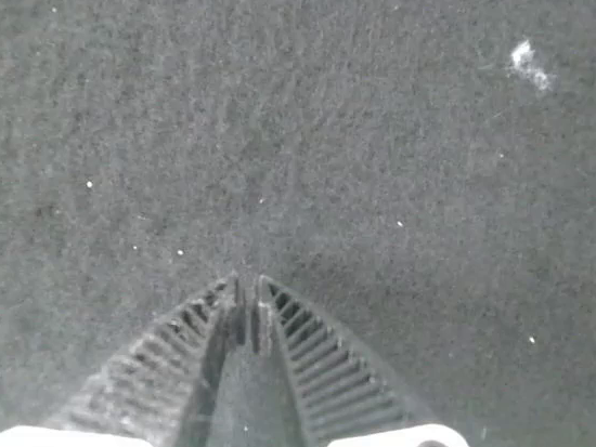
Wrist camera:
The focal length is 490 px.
[INFO] the surface at (484, 38) / the surface at (68, 44) distance: 11.5 cm
[INFO] depth of the surface at (311, 222): 13.1 cm
[INFO] the surface at (324, 252) depth value: 13.1 cm
[INFO] the surface at (313, 313) camera depth: 10.9 cm
[INFO] viewer distance to the surface at (543, 273): 13.1 cm
[INFO] camera range to the surface at (201, 180): 13.2 cm
[INFO] depth at the surface at (68, 44): 13.4 cm
